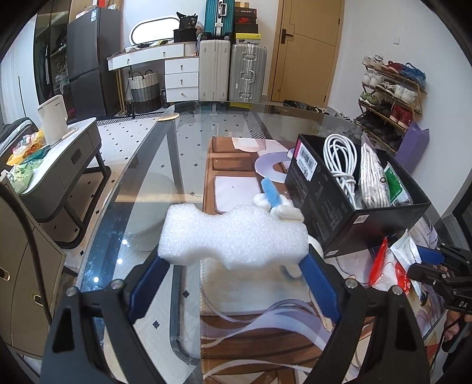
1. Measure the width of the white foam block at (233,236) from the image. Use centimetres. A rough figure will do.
Roughly 4 cm.
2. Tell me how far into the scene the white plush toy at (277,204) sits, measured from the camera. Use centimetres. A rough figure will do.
Around 17 cm.
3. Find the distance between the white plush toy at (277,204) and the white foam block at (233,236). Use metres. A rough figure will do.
0.08 m
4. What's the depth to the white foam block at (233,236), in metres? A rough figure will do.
That's 0.10 m.
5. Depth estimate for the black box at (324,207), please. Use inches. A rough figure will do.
About 6 in from the camera.
